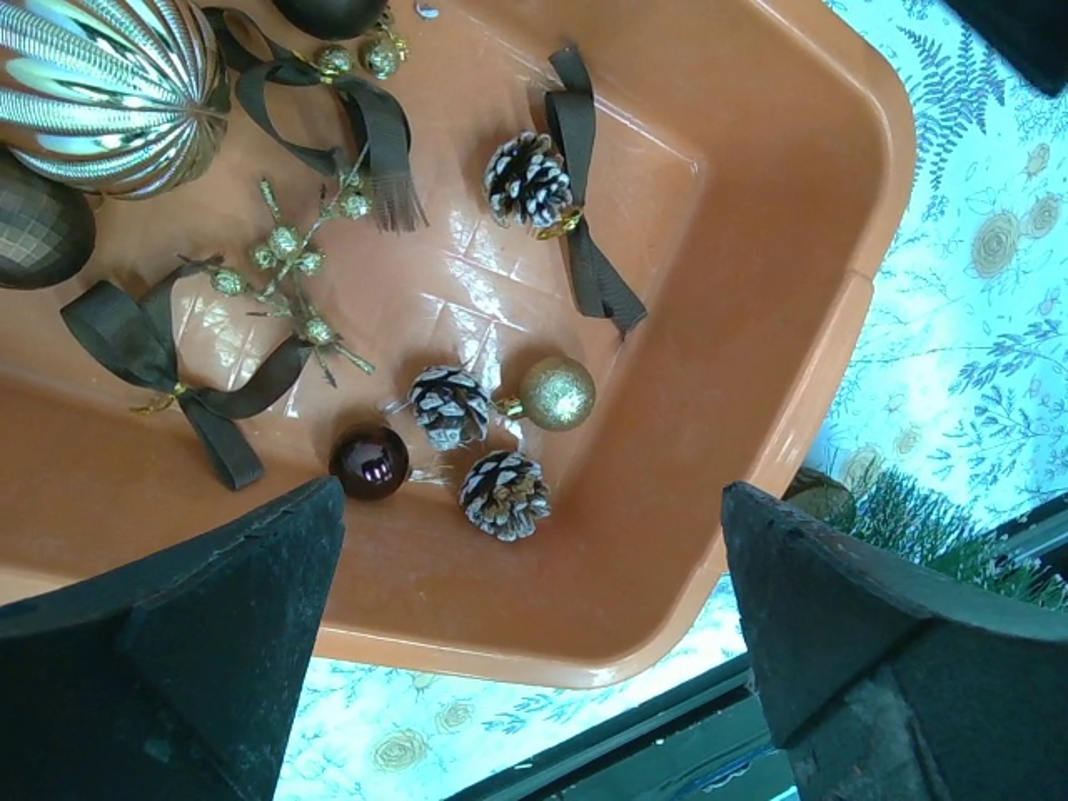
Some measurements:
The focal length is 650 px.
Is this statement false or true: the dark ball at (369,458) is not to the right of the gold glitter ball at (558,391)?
True
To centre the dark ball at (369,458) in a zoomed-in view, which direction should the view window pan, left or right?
Left
